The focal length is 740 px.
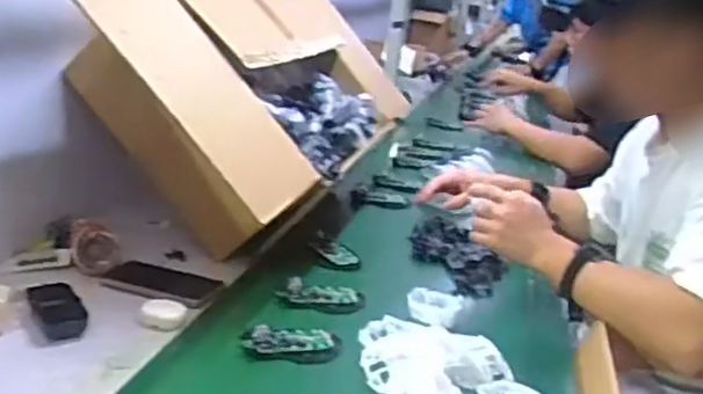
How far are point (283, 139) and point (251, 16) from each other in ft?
1.253

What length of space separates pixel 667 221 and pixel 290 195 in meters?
0.584

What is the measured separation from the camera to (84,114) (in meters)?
1.181

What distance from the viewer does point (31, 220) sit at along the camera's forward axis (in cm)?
114.8

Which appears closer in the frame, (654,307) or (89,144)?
(654,307)

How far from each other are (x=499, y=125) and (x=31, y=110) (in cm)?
175.8

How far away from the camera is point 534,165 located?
237.0cm

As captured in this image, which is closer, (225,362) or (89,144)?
(225,362)

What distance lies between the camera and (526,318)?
3.528ft

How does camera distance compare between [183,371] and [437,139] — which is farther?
[437,139]

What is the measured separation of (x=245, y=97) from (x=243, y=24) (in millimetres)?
304

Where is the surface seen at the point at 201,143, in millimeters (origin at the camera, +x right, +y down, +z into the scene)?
(-182, -66, 903)

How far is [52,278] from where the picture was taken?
3.279ft

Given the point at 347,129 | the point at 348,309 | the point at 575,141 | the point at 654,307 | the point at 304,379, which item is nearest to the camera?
the point at 304,379

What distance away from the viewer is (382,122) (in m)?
1.568

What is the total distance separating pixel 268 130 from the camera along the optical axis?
1033 mm

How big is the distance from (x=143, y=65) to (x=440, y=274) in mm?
562

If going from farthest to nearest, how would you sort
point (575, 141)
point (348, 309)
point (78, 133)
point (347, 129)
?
point (575, 141) > point (347, 129) > point (78, 133) > point (348, 309)

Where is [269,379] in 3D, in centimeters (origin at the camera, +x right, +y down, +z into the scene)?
(-8.9, 19.9, 80.9)

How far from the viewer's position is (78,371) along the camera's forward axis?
0.796 meters

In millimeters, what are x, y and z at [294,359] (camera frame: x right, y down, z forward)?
(-67, 189, 864)

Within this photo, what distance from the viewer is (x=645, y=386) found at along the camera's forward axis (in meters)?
0.945

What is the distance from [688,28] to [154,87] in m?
0.900
